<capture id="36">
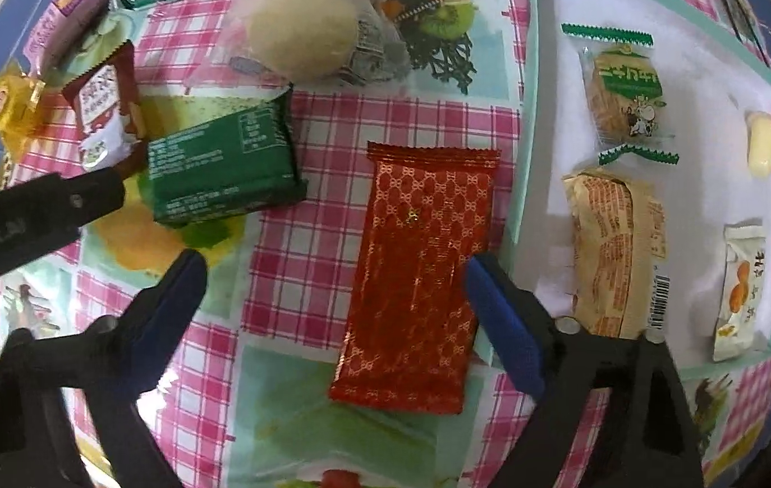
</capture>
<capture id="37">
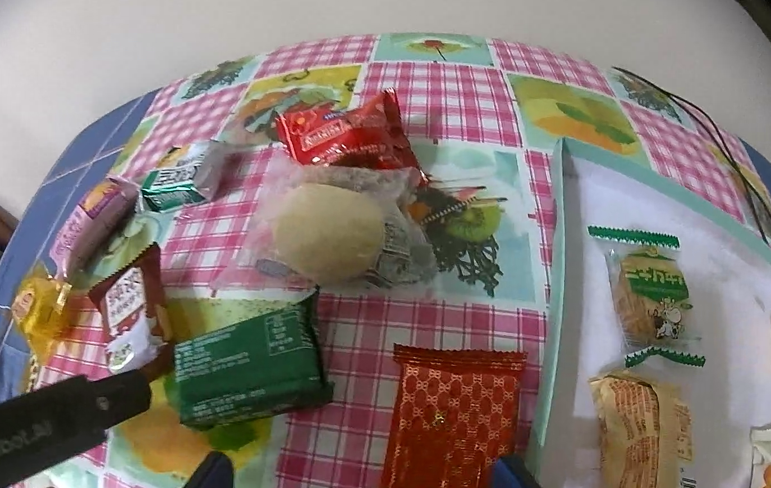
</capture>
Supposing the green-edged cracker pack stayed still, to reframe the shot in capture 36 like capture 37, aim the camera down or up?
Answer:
up
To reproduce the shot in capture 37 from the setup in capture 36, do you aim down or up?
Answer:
up
